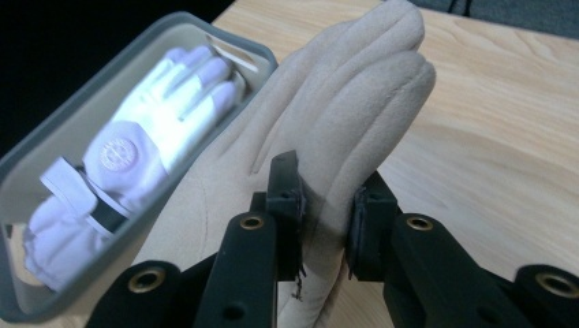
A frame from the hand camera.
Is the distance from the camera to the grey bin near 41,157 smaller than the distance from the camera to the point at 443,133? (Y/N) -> N
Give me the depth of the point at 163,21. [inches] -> About 12.7 in.
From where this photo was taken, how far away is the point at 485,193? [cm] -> That's 21.9 cm.
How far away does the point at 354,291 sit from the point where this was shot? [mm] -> Roughly 216 mm.
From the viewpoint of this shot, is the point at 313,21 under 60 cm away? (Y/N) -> Y
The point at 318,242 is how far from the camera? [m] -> That's 0.089 m.
